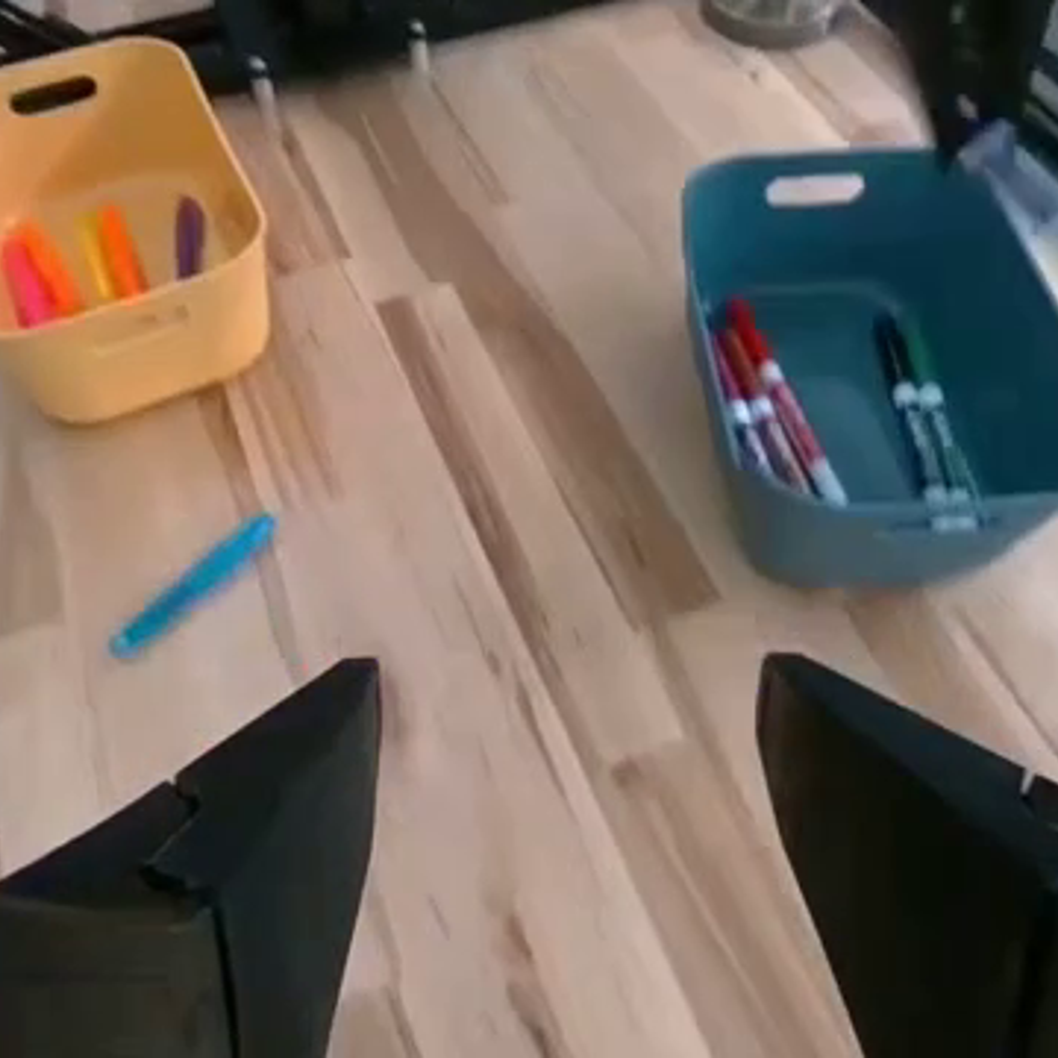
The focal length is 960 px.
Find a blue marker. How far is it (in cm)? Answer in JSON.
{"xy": [242, 545], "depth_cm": 42.7}
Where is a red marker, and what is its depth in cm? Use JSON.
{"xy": [750, 342], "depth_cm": 47.9}
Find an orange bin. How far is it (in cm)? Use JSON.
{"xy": [66, 133], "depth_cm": 53.6}
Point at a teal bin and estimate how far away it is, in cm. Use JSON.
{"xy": [906, 251], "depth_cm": 48.0}
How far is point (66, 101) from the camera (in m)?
0.526
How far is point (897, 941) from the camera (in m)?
0.077
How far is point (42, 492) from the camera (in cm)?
45.3
